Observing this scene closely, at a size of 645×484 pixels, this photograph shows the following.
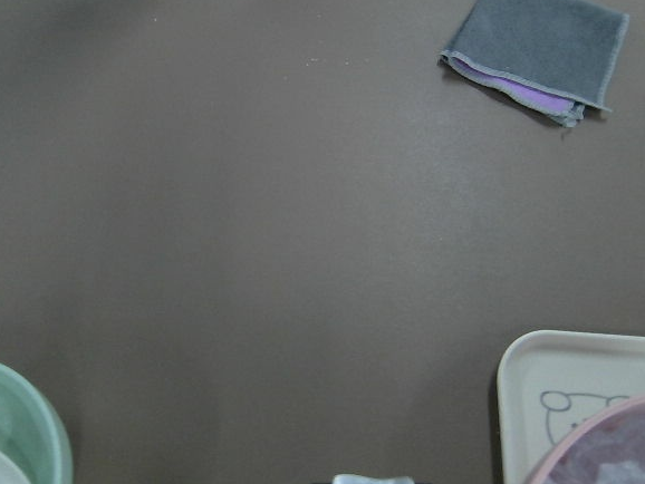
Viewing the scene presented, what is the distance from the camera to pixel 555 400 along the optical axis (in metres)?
0.322

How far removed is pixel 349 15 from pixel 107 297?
309 mm

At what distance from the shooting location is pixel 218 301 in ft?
1.142

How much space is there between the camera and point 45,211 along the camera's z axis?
1.227 feet

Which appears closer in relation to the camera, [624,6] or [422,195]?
[422,195]

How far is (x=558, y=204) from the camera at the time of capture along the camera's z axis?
0.379m

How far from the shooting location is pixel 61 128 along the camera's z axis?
1.318 ft

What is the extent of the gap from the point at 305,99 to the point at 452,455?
0.919 feet

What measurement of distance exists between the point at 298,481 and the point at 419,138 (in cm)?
25.7

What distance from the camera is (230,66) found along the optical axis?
42.8cm

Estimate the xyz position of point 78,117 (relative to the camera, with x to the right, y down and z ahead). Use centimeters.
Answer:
(-19.2, -9.8, 40.6)

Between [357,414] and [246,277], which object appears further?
[246,277]

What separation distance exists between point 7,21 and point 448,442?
19.21 inches

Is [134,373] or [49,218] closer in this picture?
[134,373]

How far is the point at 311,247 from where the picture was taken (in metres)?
0.365

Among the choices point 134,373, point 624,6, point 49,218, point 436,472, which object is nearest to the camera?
point 436,472

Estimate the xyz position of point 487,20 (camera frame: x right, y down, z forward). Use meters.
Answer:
(0.141, -0.190, 0.437)

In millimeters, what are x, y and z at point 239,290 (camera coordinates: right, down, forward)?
(-56, 33, 352)

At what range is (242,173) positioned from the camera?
0.388m

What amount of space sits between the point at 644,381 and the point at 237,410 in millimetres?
258

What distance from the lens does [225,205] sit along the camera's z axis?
14.83 inches

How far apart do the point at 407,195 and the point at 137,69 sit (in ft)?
0.806

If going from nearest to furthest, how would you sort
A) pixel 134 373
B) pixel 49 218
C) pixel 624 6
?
pixel 134 373 → pixel 49 218 → pixel 624 6
